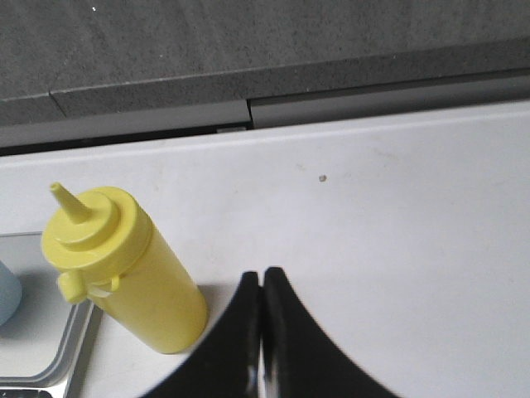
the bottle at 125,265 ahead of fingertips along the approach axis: 11 cm
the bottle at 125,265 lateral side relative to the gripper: left
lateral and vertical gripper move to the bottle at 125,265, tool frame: left by 8 cm, then down by 6 cm
